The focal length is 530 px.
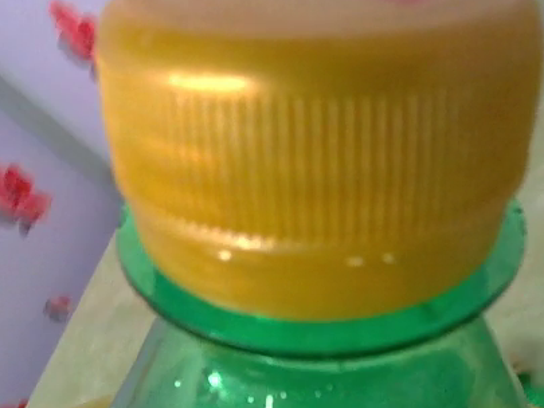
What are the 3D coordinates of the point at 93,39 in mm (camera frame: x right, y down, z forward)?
(-226, -208, 671)

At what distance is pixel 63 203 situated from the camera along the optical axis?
0.860 m

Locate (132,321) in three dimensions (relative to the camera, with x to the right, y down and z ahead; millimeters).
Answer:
(-179, 151, 673)

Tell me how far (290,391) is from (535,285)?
39.0 centimetres

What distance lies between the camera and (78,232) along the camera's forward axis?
34.35 inches

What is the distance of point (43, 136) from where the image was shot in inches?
32.77

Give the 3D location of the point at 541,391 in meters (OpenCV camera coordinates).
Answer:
(0.165, 0.115, 0.310)

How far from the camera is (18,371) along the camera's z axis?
76.8 centimetres

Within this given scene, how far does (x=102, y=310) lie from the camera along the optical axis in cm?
72.9

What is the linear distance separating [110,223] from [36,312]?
0.632 feet

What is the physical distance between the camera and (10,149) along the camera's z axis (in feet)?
2.638

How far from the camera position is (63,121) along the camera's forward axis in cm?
84.2

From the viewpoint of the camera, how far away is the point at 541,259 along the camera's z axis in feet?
1.322

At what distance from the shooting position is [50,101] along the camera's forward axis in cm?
80.8
